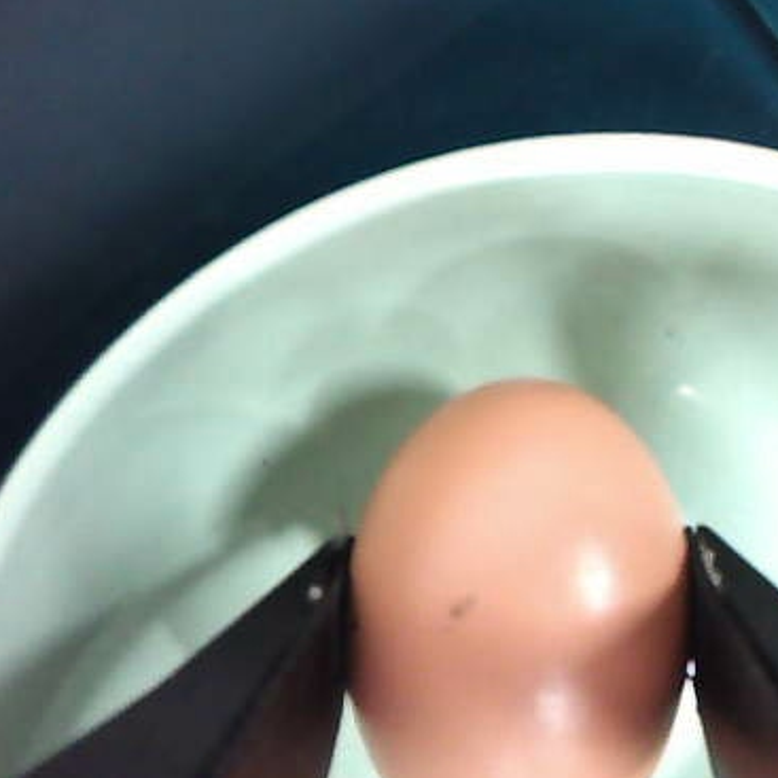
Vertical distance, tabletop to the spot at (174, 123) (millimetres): 0
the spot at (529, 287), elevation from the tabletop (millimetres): 17
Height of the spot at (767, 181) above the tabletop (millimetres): 61
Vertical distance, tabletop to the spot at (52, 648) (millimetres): 46
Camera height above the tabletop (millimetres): 152
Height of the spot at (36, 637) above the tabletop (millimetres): 49
